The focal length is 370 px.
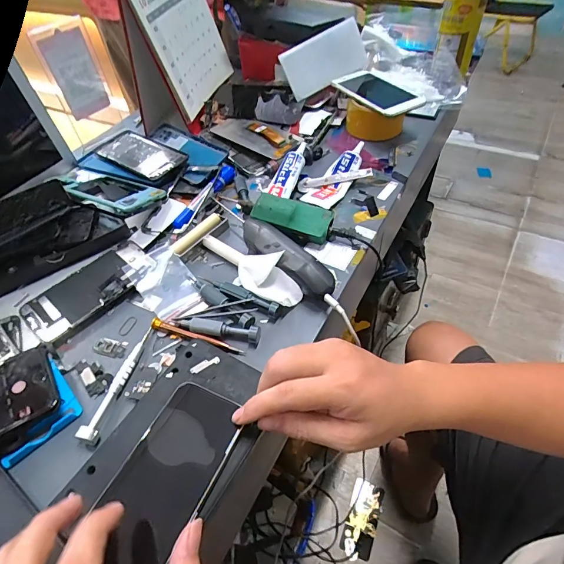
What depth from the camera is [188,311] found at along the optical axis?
40.8 cm

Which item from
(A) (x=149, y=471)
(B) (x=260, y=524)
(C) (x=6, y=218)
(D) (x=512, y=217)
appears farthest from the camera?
(D) (x=512, y=217)

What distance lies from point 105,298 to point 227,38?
681 millimetres

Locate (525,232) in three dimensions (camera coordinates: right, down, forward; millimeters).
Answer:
(927, -189, 1417)

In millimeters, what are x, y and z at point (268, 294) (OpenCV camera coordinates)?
(-15, 14, 422)

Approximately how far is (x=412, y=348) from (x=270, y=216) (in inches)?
13.66

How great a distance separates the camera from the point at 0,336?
1.263 ft

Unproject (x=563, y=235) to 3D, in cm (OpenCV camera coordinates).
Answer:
(106.3, -17.5, 140.8)

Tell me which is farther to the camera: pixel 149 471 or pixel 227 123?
pixel 227 123

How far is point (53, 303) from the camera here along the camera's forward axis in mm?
416

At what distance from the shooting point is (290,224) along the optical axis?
456 millimetres

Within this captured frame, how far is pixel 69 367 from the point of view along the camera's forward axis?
1.230ft

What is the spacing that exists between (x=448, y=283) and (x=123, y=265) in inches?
46.05

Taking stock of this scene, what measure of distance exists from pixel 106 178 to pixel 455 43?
1.988ft

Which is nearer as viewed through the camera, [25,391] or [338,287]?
[25,391]

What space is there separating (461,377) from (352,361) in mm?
122

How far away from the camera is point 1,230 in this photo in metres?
0.45

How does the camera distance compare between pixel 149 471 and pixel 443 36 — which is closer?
pixel 149 471

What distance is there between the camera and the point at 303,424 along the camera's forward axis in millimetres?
289

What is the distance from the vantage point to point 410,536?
0.86m

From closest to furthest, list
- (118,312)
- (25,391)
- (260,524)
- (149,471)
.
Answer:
(149,471) < (25,391) < (118,312) < (260,524)

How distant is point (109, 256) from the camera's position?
46.1cm

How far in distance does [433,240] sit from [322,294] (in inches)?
48.38
